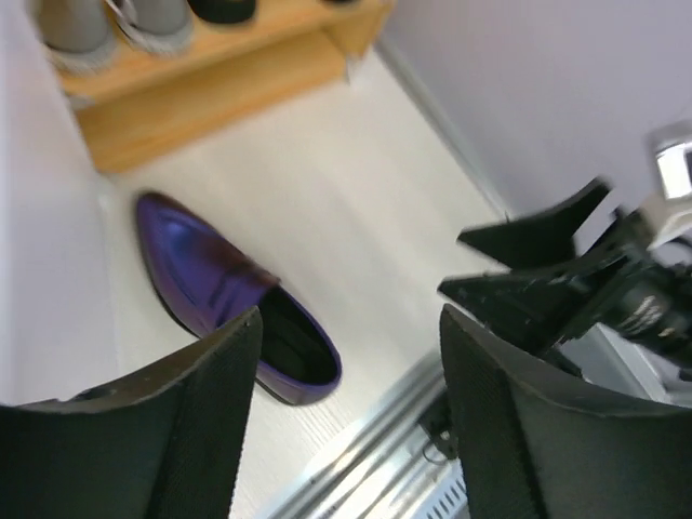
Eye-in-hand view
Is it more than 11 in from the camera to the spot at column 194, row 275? Yes.
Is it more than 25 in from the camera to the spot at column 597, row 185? No.
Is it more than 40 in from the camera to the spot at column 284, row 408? No.
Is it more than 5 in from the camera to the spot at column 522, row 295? Yes.
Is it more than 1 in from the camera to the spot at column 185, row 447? Yes.
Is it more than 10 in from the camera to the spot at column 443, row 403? Yes.
